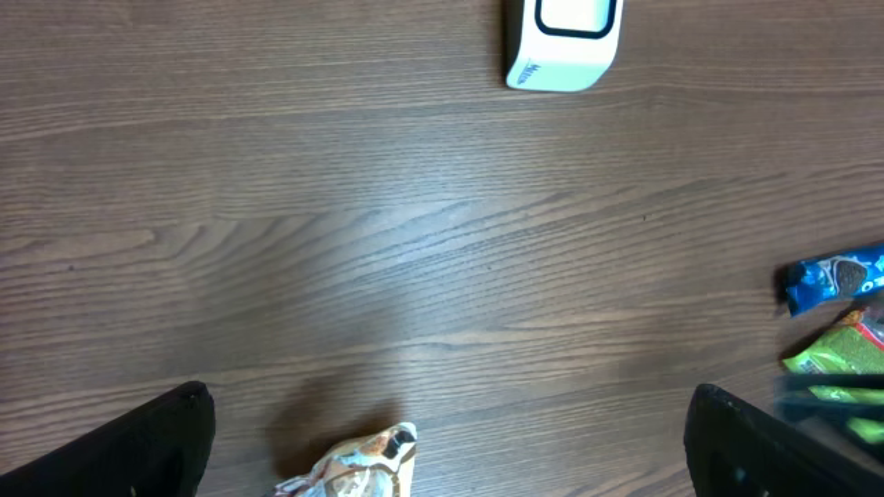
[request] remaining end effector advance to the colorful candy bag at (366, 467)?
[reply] 162 millimeters.
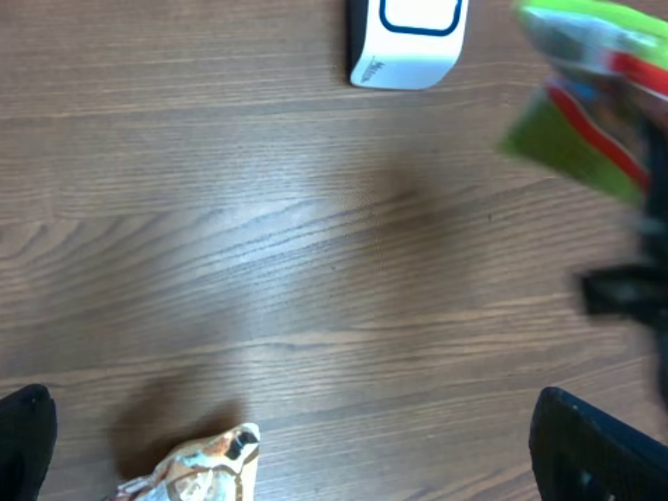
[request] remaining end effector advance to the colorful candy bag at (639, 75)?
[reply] 143 millimeters.
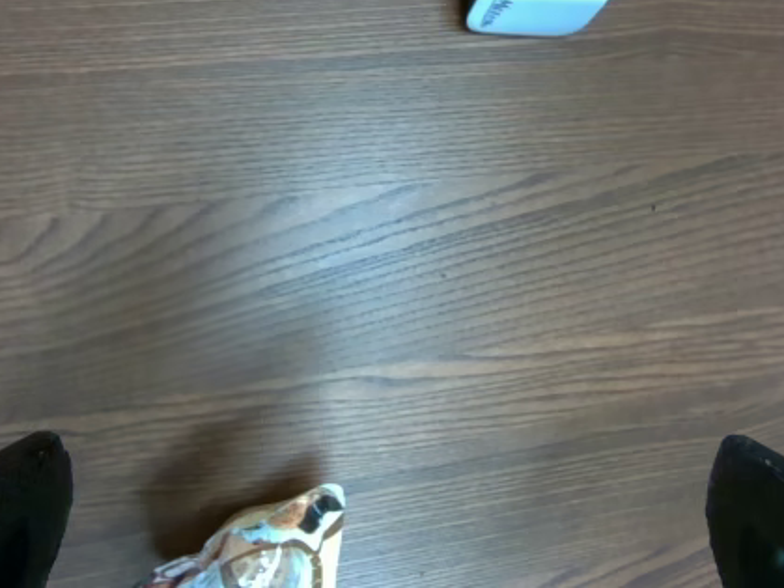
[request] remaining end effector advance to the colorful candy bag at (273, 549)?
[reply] 162 millimeters.
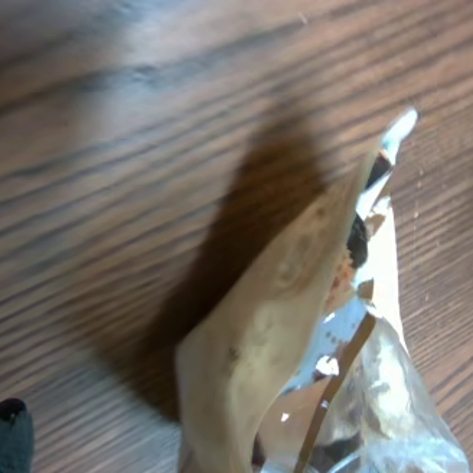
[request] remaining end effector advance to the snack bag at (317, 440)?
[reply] 6 millimeters.
